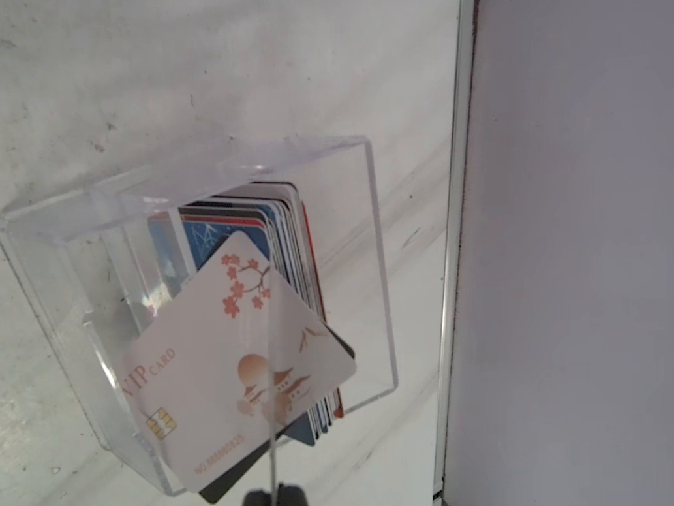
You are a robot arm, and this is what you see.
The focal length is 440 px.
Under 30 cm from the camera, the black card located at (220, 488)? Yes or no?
yes

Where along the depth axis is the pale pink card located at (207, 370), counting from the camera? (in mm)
Somewhere near 142 mm.

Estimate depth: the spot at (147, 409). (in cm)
15.1 cm from the camera.

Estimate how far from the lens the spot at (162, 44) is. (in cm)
Somewhere near 15.9 cm.

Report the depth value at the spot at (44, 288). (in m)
That's 0.152 m.

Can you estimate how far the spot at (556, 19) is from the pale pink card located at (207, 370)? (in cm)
Roughly 27.4 cm.

